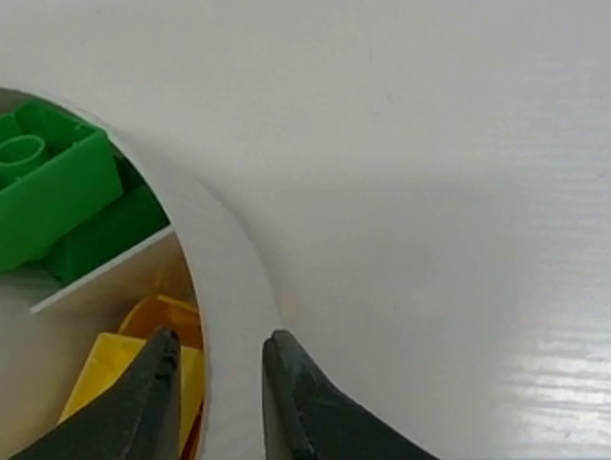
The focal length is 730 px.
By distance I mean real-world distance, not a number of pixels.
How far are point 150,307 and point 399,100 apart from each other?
122 millimetres

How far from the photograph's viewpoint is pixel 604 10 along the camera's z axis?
9.59 inches

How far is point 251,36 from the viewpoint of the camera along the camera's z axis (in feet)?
0.883

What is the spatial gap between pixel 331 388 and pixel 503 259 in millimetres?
143

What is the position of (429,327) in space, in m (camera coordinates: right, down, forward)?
(0.039, 0.032, 0.242)

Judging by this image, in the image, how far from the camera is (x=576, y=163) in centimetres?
23.9

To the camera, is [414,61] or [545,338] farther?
[414,61]

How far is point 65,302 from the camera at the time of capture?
0.171 metres

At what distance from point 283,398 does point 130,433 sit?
2.4 centimetres

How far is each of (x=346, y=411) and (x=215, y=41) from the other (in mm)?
200

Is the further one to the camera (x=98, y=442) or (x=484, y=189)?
(x=484, y=189)

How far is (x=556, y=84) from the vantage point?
0.799 feet

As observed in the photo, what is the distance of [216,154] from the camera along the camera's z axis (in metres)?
0.266

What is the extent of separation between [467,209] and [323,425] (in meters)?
0.161

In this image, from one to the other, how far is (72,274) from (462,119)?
0.140 m

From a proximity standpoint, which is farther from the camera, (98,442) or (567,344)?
(567,344)

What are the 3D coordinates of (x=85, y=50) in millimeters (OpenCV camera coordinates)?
(-89, -73, 285)

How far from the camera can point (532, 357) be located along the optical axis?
23.4 centimetres

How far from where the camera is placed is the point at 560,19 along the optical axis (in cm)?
24.6

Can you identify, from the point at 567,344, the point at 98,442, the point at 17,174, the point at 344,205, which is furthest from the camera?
the point at 344,205

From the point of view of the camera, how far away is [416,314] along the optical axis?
0.798ft

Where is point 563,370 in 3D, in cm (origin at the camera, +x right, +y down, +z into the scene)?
(7.9, 4.3, 23.2)

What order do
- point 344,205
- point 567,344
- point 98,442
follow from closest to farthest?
point 98,442 → point 567,344 → point 344,205
